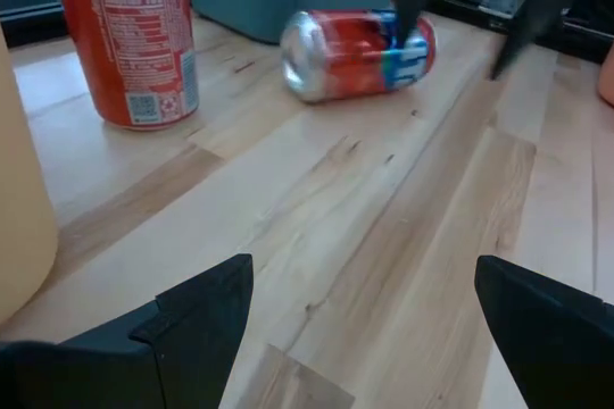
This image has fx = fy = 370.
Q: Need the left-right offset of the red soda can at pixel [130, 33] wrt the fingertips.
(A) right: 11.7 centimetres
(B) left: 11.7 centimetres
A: B
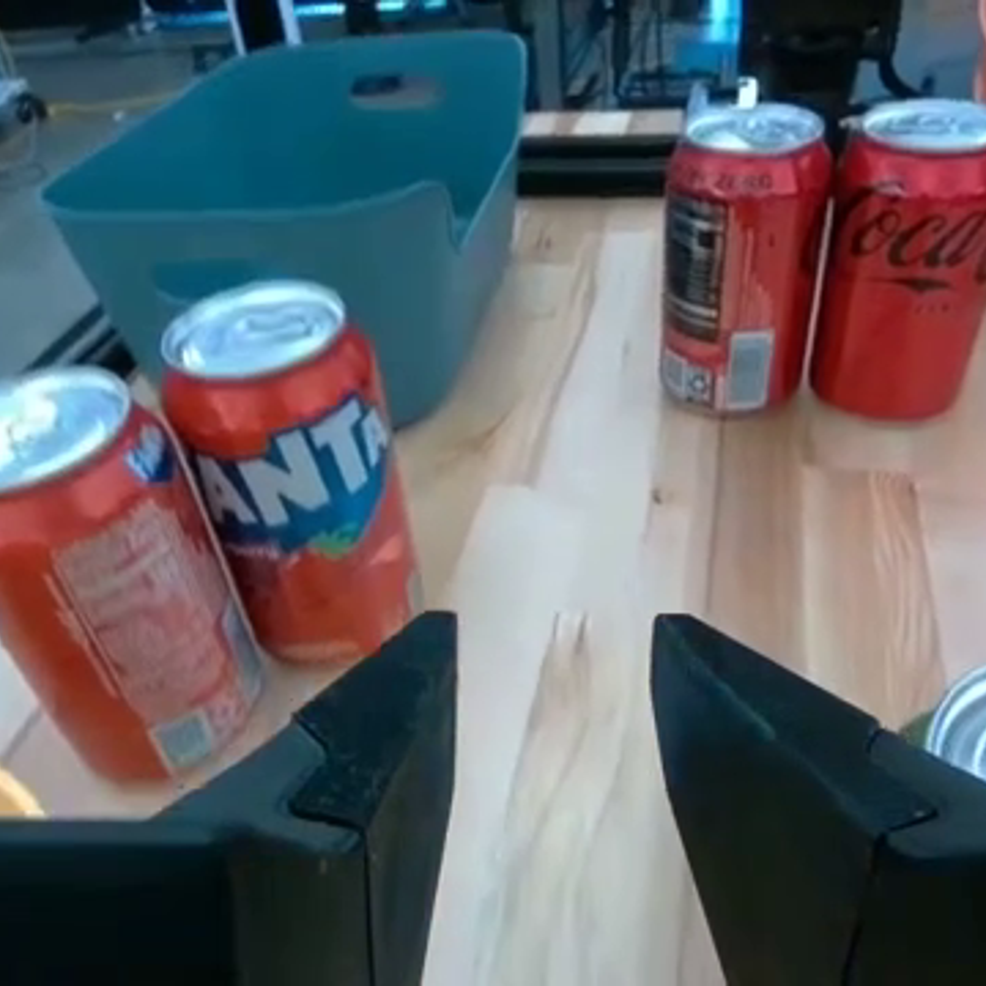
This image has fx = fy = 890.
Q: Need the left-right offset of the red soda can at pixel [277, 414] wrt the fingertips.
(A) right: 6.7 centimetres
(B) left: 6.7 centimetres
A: B
